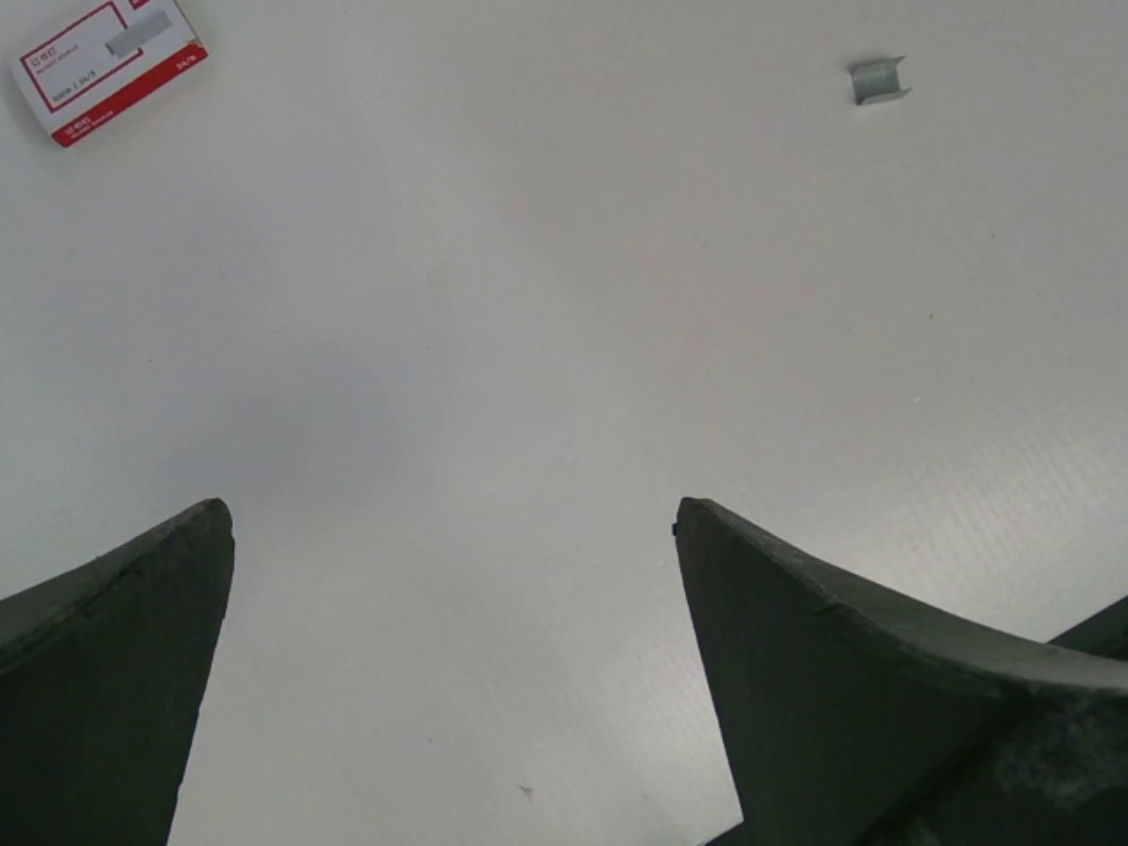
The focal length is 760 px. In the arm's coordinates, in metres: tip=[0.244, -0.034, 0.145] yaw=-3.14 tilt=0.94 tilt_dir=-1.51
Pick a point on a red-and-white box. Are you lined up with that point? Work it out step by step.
Red-and-white box: pixel (108, 57)
Going straight down, the gripper lands at: (488, 494)
Gap right in the image ~ -0.143 m
Gap up in the image ~ 0.167 m
Image right, in the arm's axes = (cos(yaw), sin(yaw)) = (cos(-3.14), sin(-3.14)) = (-1.000, -0.002)
Image up, in the arm's axes = (-sin(yaw), cos(yaw)) = (0.002, -1.000)
Move = gap right * image right + gap up * image up = -0.143 * (-1.000, -0.002) + 0.167 * (0.002, -1.000) = (0.143, -0.167) m
Goal = tip + move = (0.244, -0.034) + (0.143, -0.167) = (0.387, -0.201) m
Length of the move = sqrt(0.143**2 + (-0.167)**2) = 0.220 m
Lined up (within 0.02 m)? 0.220 >= 0.02, so no
